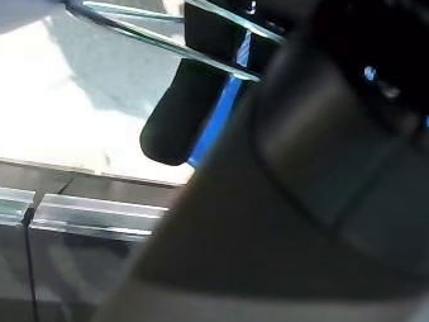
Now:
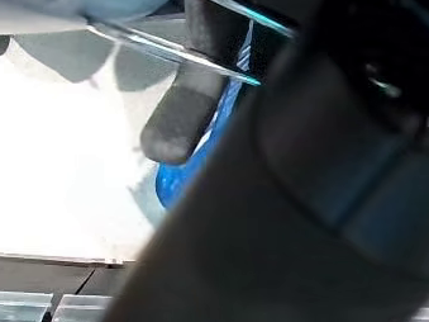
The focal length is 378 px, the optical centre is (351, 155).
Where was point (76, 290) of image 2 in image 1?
[58, 191]
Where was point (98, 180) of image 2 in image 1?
[79, 90]
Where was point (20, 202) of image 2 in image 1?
[1, 104]
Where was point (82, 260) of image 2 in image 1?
[62, 167]
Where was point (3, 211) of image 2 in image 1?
out of view
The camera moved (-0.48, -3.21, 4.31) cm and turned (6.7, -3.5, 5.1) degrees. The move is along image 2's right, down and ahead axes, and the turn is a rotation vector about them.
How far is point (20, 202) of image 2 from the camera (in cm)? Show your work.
In image 1: (1, 104)
Lens distortion: small
Without the rotation = (1, 104) rotated by (-6.7, 3.5, -5.1) degrees = (42, 178)
Shift in y = 178 - 202 = -24 px
Pixels from centre = 178 - 155 = 23 px
Depth = (focal length * move down - pixels from centre * move ahead) / shift = (378 * (-3.21) - 23 * 4.31) / (-24) = (-1213.38 - 99.13) / (-24) = -1312.51 / (-24) = 54.7 cm
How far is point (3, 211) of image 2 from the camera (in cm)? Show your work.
In image 1: out of view, so can't triangulate
Depth by eye ~ 55.7 cm
